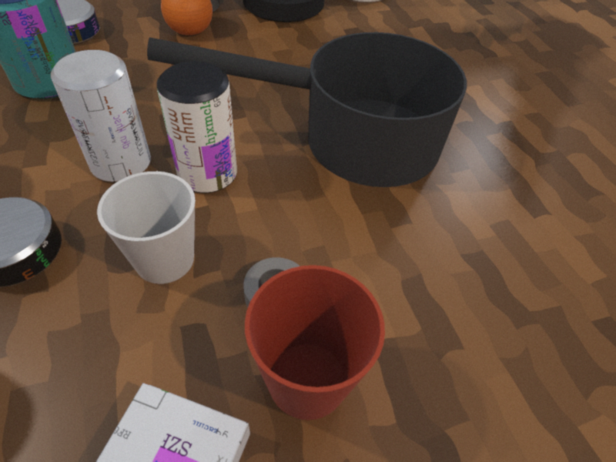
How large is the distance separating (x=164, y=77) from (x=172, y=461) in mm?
320

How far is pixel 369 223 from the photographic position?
0.486 meters

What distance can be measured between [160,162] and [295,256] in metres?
0.202

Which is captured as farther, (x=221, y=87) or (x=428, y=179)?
(x=428, y=179)

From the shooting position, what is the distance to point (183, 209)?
42.1 centimetres

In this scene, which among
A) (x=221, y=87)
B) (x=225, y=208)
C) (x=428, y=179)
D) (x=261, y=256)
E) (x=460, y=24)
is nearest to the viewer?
(x=221, y=87)

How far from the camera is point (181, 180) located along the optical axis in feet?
1.319

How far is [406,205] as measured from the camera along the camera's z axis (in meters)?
0.505

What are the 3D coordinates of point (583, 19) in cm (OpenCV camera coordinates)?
(48.7, -37.4, 81.5)

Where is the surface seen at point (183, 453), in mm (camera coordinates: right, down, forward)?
(-84, 150, 311)

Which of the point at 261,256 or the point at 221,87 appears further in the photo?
the point at 261,256

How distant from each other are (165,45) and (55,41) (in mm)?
188

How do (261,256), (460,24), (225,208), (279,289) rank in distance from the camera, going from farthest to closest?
(460,24), (225,208), (261,256), (279,289)

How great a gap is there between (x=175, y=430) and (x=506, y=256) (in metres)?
0.346

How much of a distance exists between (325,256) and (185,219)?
0.147 meters

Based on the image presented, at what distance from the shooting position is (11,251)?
1.308 ft

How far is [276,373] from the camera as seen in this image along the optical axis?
0.374 m

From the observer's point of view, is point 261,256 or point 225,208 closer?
point 261,256

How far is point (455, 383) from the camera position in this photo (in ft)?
1.247

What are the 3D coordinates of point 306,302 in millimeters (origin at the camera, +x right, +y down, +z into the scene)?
(-1, 55, 354)

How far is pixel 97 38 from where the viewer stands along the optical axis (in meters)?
0.691

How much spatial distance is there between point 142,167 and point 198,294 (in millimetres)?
175

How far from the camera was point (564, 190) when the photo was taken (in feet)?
1.752
